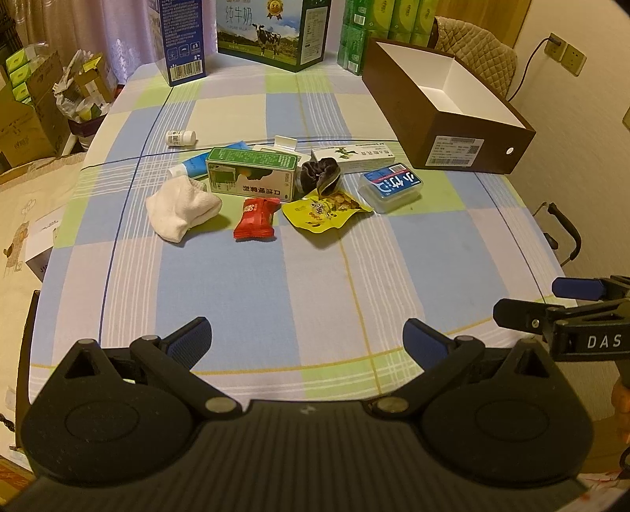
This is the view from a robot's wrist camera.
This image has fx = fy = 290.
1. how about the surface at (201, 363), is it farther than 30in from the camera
no
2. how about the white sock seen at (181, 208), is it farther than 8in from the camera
yes
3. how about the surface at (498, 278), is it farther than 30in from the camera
no
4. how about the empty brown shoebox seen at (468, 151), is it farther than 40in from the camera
no
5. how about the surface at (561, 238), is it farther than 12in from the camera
yes
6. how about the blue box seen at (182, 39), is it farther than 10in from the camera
yes
